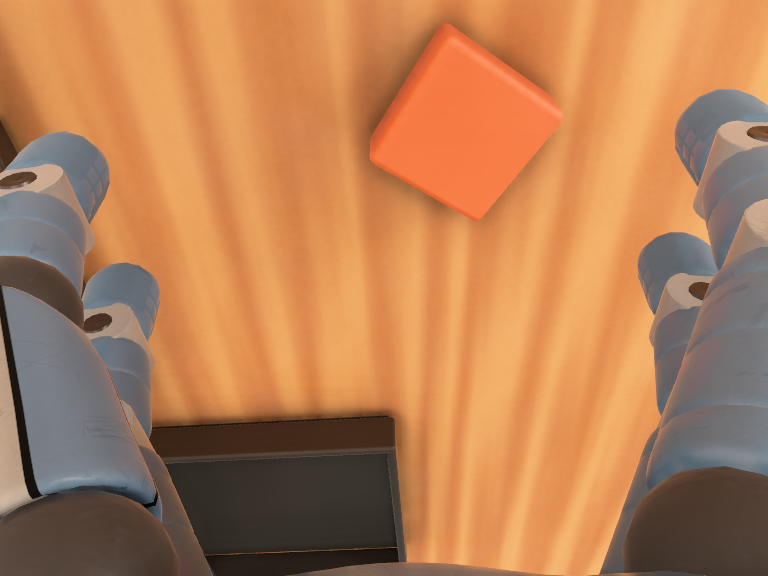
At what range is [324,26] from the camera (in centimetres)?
18.1

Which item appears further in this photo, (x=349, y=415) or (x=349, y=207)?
(x=349, y=415)

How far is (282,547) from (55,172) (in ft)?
1.184

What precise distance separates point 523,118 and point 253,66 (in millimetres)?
97

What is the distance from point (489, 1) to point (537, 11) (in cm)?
1.7

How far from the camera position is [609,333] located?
269 mm

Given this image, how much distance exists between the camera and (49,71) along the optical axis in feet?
0.622

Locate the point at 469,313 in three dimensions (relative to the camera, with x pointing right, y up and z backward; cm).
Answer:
(4.2, -1.3, -26.0)

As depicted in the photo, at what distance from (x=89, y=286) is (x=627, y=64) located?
18.9cm

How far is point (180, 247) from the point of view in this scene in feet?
0.773

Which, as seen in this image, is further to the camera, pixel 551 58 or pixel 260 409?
pixel 260 409

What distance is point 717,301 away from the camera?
67mm

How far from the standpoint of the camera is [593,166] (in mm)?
213

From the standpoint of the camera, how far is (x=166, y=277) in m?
0.246

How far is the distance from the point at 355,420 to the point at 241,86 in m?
0.187

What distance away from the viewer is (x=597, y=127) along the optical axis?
0.203m

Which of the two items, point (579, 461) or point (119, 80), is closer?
point (119, 80)

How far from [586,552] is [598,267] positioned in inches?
10.86

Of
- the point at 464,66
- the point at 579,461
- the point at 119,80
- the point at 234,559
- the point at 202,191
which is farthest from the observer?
the point at 234,559

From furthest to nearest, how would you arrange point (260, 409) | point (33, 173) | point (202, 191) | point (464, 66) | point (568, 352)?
point (260, 409) > point (568, 352) > point (202, 191) > point (464, 66) > point (33, 173)

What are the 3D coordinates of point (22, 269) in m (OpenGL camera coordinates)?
(-0.053, 0.003, -0.077)

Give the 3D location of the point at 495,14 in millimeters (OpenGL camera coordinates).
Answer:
(38, 93, -179)

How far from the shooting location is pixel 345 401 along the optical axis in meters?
0.299
